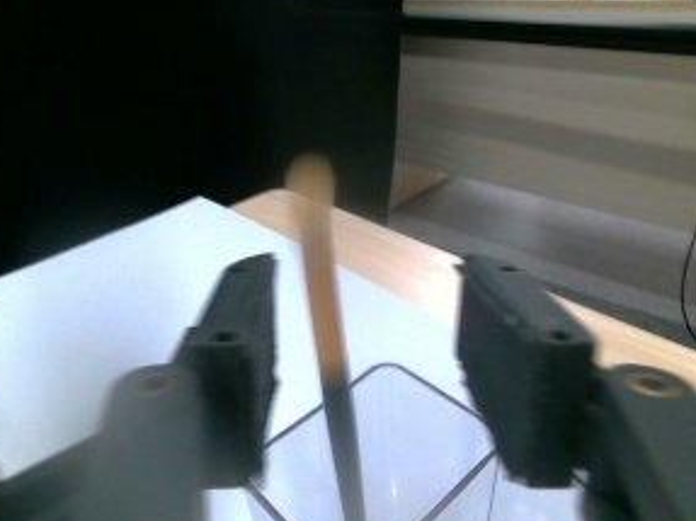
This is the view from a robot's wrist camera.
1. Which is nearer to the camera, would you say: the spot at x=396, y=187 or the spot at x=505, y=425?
The spot at x=505, y=425
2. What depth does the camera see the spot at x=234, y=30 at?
~1.121 meters
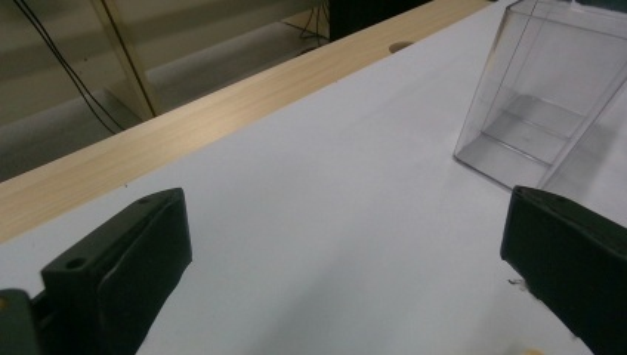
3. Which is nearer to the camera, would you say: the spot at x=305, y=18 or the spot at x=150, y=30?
The spot at x=150, y=30
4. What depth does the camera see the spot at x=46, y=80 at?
~1.017 meters
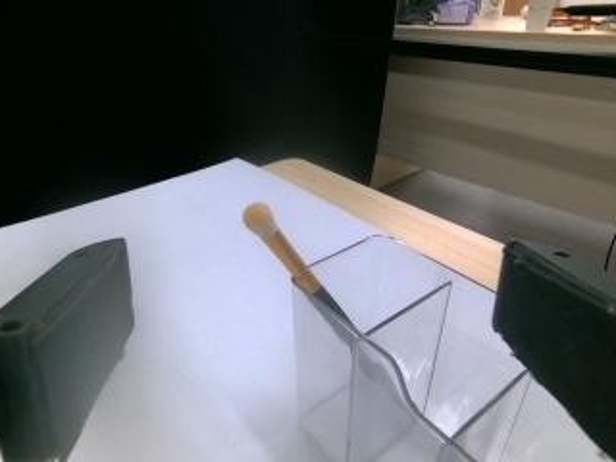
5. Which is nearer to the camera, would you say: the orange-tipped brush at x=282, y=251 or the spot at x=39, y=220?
The orange-tipped brush at x=282, y=251
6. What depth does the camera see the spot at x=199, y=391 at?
~0.251 meters
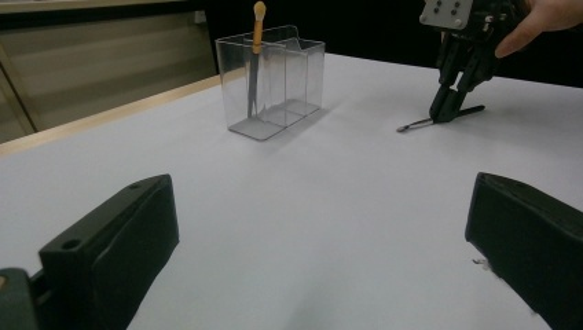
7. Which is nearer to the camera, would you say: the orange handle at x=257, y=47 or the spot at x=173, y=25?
The orange handle at x=257, y=47
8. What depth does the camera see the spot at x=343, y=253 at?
~0.200 meters
